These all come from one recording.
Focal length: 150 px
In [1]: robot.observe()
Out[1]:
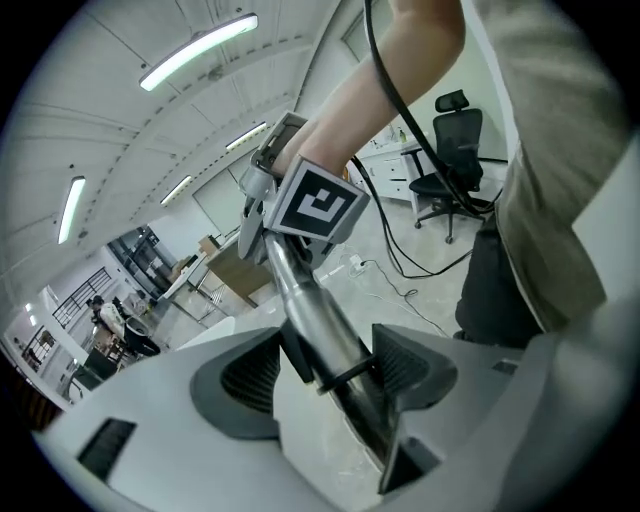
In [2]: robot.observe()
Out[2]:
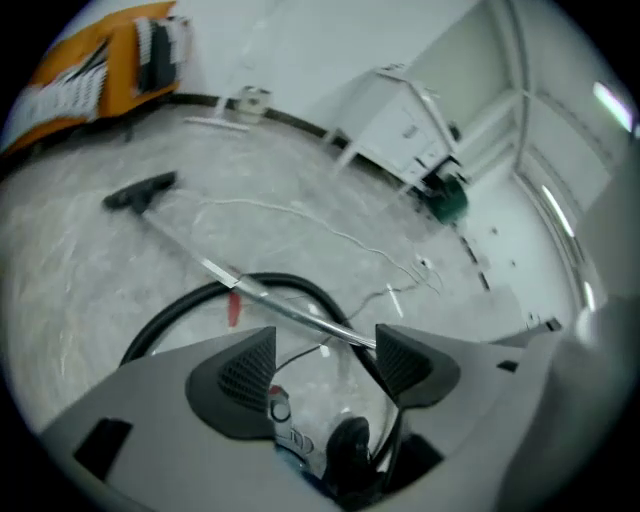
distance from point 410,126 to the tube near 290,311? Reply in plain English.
approx 1.39 m
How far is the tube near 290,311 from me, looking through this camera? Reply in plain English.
Roughly 0.33 m from the viewpoint.
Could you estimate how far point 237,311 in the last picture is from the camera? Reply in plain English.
0.33 m, roughly.
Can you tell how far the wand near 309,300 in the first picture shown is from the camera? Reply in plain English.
Maybe 0.12 m.
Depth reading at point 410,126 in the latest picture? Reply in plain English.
About 0.82 m.
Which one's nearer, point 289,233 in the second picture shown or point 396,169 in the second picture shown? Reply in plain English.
Point 289,233 in the second picture shown is closer to the camera.
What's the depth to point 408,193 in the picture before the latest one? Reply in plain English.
Maybe 1.49 m.
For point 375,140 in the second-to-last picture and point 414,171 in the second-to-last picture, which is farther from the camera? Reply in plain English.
Point 375,140 in the second-to-last picture is the more distant one.
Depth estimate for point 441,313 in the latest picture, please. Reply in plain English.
I'd say 0.82 m.
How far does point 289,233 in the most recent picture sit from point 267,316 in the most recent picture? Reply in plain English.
I'd say 0.29 m.
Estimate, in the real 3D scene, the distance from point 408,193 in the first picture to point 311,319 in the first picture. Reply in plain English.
Estimated: 1.84 m.
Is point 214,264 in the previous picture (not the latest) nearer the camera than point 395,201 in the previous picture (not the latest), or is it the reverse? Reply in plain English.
Pretty sure it's point 214,264 in the previous picture (not the latest).
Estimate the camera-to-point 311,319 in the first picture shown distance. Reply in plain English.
Roughly 0.11 m.
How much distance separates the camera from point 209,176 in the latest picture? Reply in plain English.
Around 0.46 m.
